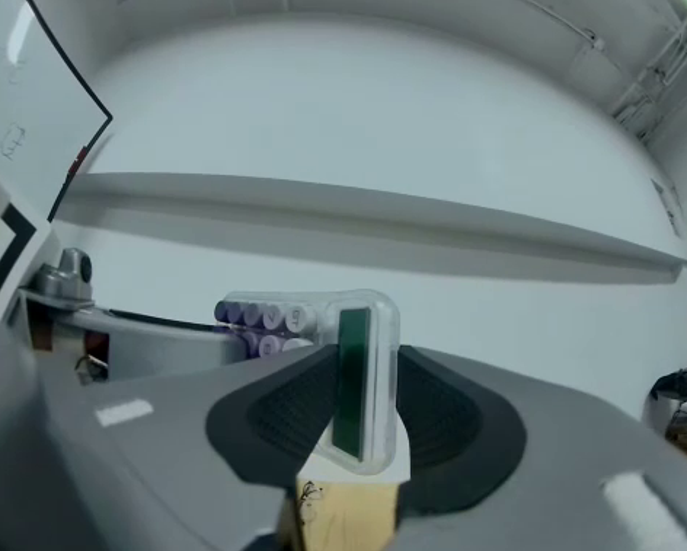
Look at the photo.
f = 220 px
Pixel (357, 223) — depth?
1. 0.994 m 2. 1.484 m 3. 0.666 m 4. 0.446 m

3

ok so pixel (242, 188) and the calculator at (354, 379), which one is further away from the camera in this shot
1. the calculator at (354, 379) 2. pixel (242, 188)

2

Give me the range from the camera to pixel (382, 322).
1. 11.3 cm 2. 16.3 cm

1

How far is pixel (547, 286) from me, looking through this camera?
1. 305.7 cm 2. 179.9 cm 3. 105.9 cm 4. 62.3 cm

4

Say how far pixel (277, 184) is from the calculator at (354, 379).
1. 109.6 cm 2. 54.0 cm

2

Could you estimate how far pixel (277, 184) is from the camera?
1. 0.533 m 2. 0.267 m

1

